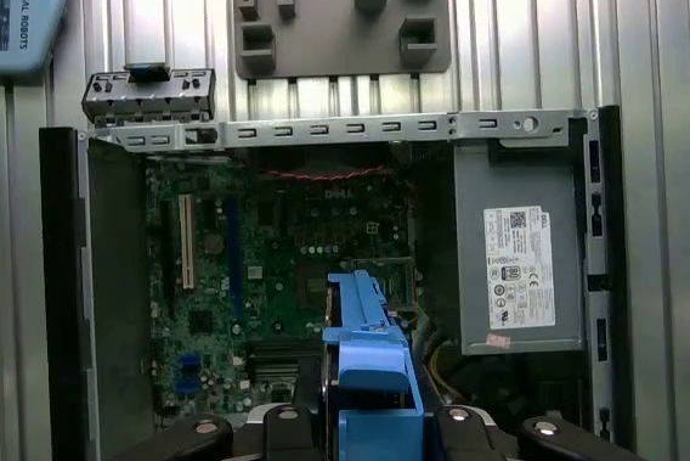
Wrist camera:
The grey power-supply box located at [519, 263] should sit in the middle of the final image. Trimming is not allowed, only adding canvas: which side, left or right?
right
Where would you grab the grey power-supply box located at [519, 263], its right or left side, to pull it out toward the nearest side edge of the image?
right
